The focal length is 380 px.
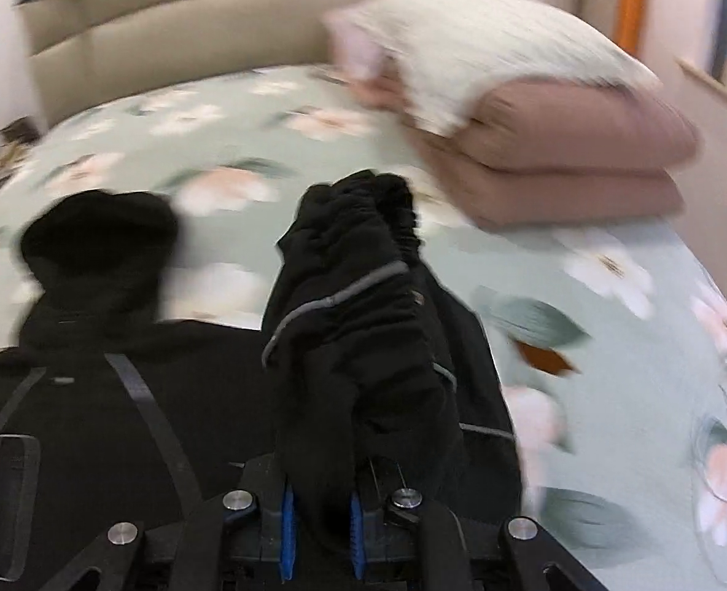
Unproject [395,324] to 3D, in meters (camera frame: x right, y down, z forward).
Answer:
(0.010, 0.008, 0.113)

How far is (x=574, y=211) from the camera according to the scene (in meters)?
0.57

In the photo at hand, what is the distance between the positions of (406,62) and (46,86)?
137.0cm

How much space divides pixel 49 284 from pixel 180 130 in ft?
2.01

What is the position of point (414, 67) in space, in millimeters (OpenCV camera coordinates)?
(108, -434, 625)

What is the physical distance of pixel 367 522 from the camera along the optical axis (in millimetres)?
72

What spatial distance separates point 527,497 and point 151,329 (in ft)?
1.43

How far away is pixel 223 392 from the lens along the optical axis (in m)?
0.34

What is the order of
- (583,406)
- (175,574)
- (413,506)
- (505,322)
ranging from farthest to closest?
(505,322) → (583,406) → (413,506) → (175,574)

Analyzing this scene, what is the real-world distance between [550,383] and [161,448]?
41.7cm

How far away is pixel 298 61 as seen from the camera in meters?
1.18

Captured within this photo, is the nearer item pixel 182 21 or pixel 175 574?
pixel 175 574

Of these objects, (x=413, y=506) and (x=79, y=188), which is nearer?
(x=413, y=506)

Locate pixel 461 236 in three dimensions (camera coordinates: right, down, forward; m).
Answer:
(0.149, -0.090, 0.557)

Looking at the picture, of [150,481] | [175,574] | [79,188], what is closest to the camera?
[175,574]

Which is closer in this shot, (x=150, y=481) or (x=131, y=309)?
(x=150, y=481)

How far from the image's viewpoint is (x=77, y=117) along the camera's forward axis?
3.410 ft

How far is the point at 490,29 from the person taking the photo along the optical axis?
503 mm

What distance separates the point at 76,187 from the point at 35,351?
1.764ft

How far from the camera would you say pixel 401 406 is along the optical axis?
0.11 m

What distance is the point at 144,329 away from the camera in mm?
376

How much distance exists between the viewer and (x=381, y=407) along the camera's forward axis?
10.9 centimetres

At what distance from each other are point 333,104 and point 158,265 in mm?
726
